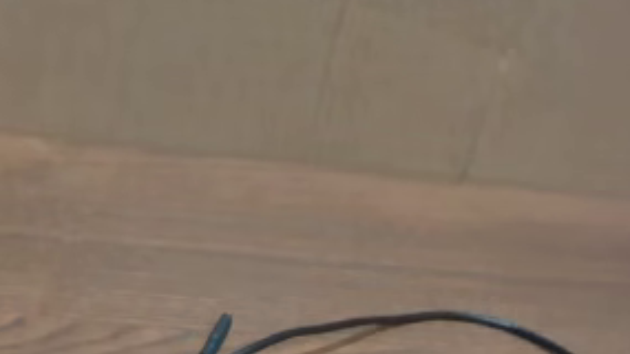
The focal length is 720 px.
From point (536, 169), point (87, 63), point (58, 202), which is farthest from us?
point (536, 169)

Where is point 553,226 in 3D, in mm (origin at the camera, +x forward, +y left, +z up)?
(635, -189, -43)

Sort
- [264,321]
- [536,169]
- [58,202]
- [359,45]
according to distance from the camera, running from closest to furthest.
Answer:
[264,321]
[58,202]
[359,45]
[536,169]

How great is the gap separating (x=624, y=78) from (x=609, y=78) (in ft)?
0.045

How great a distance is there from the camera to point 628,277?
1.897 feet

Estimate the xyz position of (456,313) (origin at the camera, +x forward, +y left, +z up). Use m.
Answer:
(0.474, -0.086, -0.086)

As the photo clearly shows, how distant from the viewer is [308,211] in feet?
1.850

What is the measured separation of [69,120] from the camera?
1.914 feet

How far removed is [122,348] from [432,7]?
386 mm

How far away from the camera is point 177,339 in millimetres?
384

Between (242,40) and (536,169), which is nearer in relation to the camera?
(242,40)

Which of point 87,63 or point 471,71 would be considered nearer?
point 87,63

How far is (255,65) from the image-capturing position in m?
0.602

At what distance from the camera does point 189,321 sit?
40.1cm

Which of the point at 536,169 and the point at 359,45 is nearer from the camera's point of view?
the point at 359,45

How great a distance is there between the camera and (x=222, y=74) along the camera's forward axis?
598 millimetres

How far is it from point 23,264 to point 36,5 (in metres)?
0.230

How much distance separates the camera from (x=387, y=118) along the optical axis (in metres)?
0.647

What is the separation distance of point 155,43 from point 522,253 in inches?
12.84

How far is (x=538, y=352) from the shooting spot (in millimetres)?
458

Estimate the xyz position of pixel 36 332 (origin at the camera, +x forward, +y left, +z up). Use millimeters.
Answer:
(360, 148, -83)

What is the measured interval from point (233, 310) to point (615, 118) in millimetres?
427

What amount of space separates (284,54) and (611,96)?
0.288 meters
